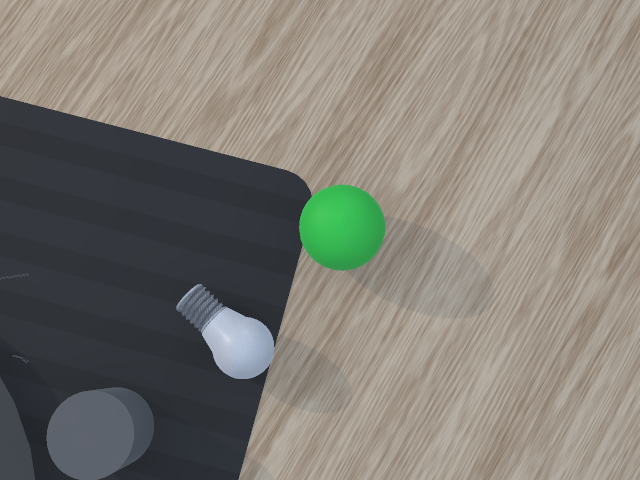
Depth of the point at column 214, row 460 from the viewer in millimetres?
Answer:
334
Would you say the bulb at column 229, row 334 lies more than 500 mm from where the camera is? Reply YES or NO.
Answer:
NO
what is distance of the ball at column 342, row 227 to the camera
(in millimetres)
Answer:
312
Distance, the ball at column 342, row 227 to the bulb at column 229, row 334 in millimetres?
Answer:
69
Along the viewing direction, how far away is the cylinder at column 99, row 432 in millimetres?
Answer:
300
